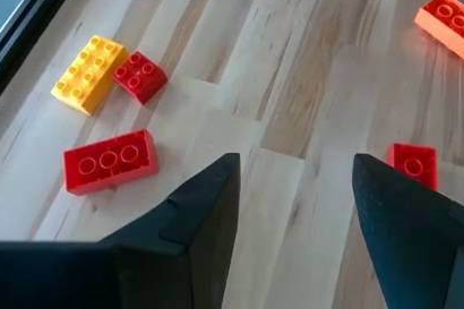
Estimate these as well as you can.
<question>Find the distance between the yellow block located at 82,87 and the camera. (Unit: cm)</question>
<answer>About 30.7 cm</answer>
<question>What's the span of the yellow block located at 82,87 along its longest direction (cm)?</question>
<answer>About 6.5 cm</answer>
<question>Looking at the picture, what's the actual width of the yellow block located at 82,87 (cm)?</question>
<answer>About 3.7 cm</answer>
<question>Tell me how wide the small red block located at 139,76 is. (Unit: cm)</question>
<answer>About 3.8 cm</answer>
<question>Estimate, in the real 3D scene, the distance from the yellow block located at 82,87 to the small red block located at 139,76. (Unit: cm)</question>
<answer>About 4.9 cm</answer>
